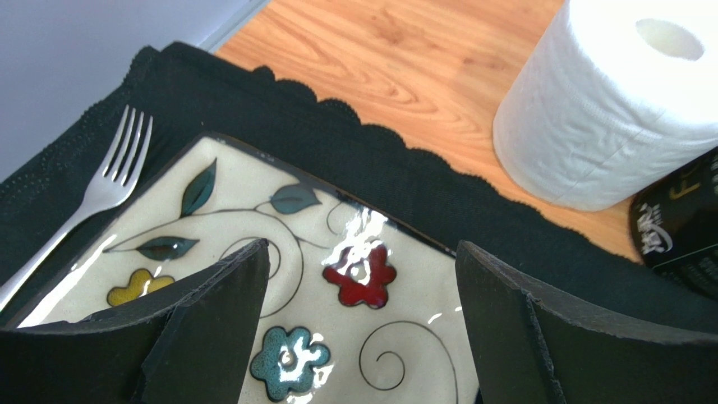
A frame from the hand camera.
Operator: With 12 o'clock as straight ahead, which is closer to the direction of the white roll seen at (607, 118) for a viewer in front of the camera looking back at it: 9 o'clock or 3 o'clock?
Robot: 9 o'clock
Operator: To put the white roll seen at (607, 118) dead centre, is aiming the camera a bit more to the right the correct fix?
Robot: yes
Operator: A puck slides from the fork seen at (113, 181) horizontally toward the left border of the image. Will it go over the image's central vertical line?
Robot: no
